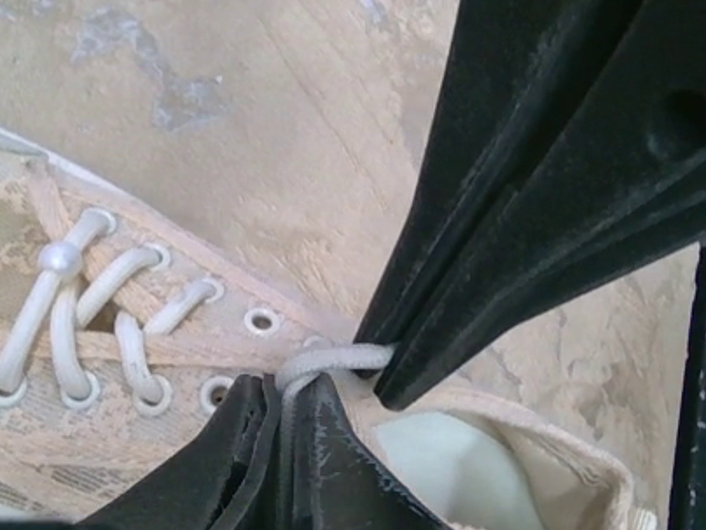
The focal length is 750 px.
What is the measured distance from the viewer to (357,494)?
0.09 meters

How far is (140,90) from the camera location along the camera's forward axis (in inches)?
10.40

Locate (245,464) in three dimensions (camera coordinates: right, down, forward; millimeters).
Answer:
(-14, 25, 95)

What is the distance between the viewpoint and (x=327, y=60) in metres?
0.32

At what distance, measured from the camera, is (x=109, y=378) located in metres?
0.16

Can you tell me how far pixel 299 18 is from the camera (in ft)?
1.04

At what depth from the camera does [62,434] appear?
158 mm

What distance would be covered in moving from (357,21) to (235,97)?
81 millimetres

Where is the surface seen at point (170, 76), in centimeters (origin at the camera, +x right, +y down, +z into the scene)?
(-6.7, -6.9, 27.3)

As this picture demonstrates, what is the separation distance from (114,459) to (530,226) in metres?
0.10

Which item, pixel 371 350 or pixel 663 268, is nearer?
pixel 371 350

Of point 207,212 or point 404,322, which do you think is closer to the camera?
point 404,322

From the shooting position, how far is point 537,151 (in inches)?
4.19

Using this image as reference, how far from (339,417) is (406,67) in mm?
249

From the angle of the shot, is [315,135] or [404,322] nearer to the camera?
[404,322]

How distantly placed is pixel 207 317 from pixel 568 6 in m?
0.11

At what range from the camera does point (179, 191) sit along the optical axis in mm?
256

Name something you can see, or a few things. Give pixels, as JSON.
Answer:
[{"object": "white lace", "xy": [341, 357]}]
